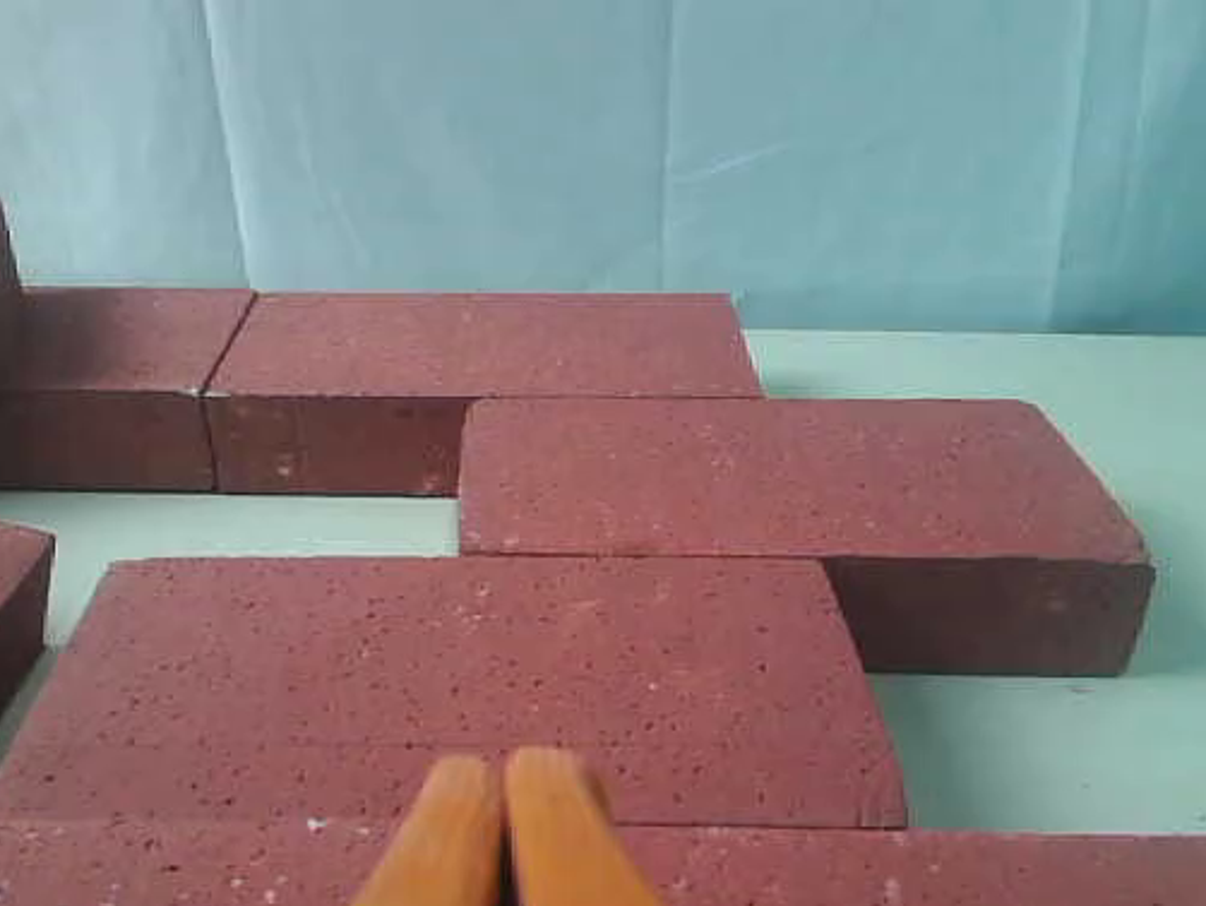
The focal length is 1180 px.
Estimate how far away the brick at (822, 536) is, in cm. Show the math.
Actual span: about 23.0 cm
Edge pixels: (462, 533), (1139, 539)
Span in the image = sqrt((1139 - 462)^2 + (539 - 533)^2) = 677 px
Depth = focal length * actual span / span in the image = 1180 * 23.0 / 677 = 40.1 cm
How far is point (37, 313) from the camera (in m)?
0.583
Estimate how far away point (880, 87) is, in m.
0.636
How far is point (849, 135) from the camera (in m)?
0.650
